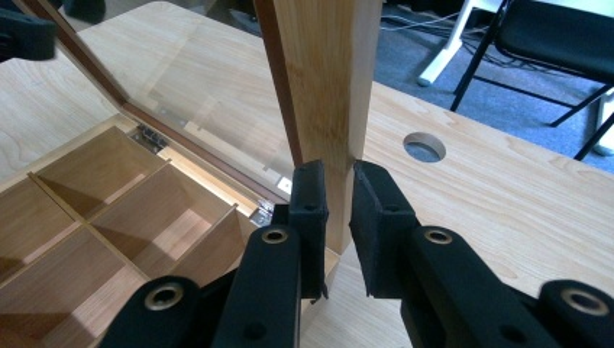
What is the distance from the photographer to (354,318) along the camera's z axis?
246 mm

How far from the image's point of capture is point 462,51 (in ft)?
5.55

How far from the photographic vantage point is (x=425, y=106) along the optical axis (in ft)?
1.37

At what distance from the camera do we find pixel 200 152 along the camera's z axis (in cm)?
24.3

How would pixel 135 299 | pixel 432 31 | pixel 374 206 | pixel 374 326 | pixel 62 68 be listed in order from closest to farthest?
pixel 135 299, pixel 374 206, pixel 374 326, pixel 62 68, pixel 432 31

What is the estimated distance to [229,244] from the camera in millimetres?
239

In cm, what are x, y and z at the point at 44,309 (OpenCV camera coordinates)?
(-17.8, 9.2, 21.2)

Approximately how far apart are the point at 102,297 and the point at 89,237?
62 mm

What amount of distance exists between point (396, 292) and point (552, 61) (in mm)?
1102

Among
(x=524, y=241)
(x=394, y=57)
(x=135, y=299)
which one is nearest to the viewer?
(x=135, y=299)

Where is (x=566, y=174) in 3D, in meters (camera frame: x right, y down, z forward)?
(0.293, 0.001, 0.351)

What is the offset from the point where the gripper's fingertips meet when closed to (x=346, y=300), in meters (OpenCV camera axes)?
(0.024, 0.096, 0.142)

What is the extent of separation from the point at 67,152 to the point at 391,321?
285 millimetres

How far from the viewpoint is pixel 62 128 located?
0.36m

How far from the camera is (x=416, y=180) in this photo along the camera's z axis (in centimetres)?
33.7

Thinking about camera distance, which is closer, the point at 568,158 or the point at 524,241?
the point at 524,241

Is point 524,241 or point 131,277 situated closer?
point 131,277

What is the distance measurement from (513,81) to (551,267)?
1578 mm

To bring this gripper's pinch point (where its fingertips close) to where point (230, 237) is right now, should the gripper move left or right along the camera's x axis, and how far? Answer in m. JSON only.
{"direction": "left", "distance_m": 0.065}

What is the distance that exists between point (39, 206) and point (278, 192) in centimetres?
19.1

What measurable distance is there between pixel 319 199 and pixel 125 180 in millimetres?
284

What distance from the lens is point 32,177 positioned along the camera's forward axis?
0.23 m

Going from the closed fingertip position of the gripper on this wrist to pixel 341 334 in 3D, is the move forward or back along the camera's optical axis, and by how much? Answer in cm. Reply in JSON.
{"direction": "forward", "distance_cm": 12.6}

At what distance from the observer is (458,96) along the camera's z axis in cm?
108.2

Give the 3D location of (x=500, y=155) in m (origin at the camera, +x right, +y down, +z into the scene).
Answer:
(0.227, -0.021, 0.367)

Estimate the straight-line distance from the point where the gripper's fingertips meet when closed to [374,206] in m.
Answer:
0.03

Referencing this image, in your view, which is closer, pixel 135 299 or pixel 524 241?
pixel 135 299
